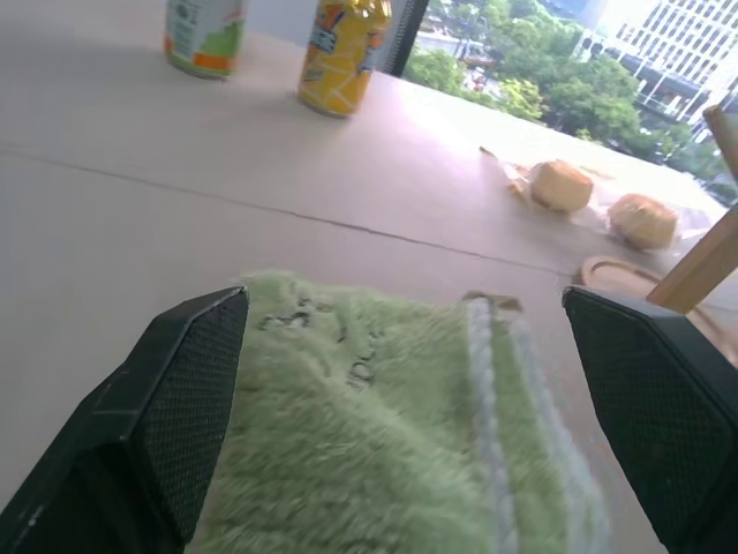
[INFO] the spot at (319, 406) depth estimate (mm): 133
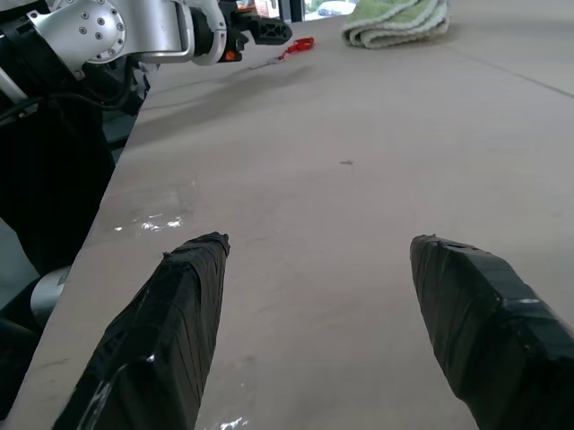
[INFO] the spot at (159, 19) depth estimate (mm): 310
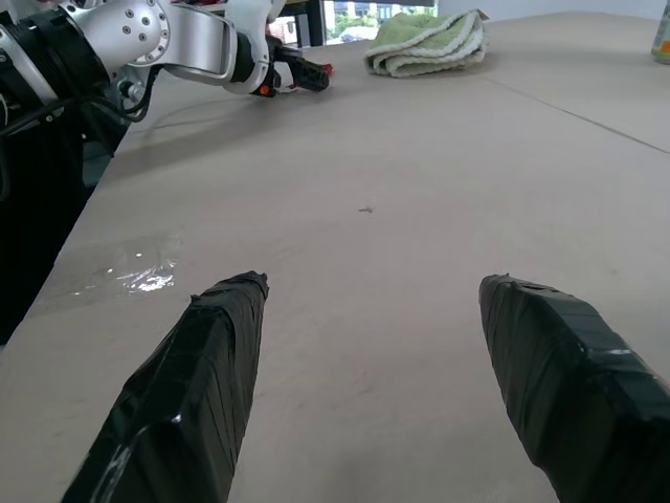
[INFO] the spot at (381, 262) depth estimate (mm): 206
